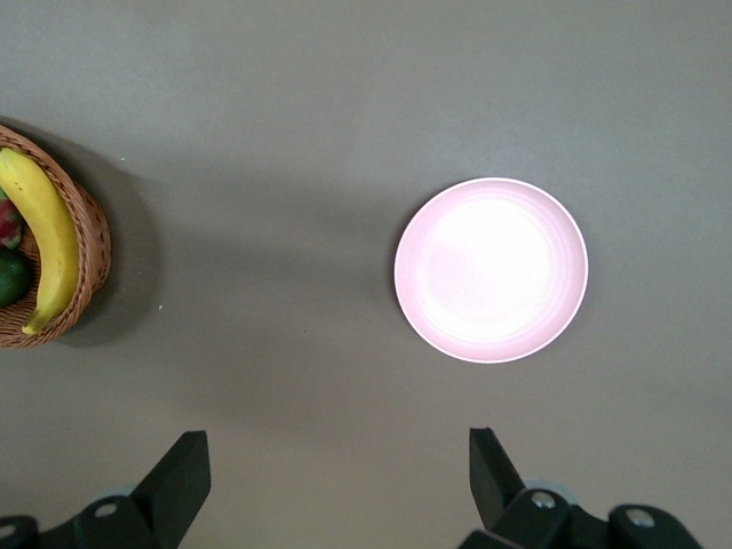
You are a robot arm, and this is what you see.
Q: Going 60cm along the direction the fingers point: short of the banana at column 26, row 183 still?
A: nope
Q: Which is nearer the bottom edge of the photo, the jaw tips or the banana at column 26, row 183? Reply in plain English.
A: The jaw tips are nearer the bottom of the photo than the banana at column 26, row 183.
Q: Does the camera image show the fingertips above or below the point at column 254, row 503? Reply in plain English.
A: The fingertips appear above the point at column 254, row 503 in the camera image.
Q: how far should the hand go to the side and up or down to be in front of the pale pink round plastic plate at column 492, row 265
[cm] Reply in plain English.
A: Needs 14.6cm to the right and 3.5cm up to point at the pale pink round plastic plate.
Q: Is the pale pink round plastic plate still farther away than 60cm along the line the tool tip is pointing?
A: nope
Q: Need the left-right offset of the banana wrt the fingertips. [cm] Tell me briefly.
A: Roughly 31.9cm to the left.
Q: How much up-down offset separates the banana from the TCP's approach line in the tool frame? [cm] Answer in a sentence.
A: It's 11.9cm up.
